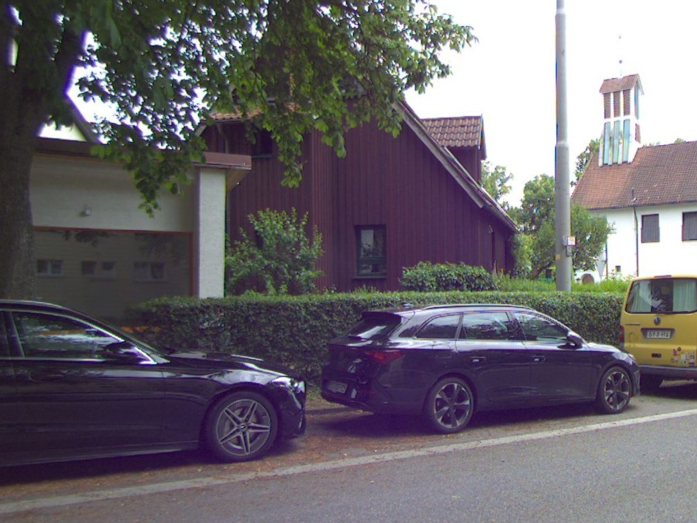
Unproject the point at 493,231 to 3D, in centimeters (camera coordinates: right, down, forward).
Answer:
(460, -92, 2103)

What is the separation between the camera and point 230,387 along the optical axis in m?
6.46

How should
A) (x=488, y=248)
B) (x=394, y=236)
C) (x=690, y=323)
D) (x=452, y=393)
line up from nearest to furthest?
(x=452, y=393), (x=690, y=323), (x=394, y=236), (x=488, y=248)

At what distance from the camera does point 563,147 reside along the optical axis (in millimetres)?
14097

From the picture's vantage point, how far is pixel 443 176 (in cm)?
1761

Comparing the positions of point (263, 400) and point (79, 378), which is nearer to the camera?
point (79, 378)

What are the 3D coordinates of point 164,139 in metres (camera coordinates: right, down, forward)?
(-2.37, -1.54, 9.48)

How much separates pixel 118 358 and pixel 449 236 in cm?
1241

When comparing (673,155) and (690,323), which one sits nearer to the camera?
(690,323)

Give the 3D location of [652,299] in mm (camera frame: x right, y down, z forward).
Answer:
(5371, 641, 11269)

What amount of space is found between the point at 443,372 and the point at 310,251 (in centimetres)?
863

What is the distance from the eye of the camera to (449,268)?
54.0ft

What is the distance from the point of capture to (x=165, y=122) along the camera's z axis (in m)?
9.42

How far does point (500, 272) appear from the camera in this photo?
20.9m

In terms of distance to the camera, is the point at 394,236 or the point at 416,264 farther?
the point at 394,236

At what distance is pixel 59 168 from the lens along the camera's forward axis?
13.6 meters

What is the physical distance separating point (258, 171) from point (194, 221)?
158 inches

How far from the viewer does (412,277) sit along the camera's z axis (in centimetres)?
1607

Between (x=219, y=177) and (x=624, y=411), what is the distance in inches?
366

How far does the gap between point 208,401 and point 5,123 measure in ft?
14.2

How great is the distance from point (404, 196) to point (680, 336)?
927 centimetres

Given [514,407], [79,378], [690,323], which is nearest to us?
[79,378]

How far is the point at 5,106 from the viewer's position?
849 centimetres
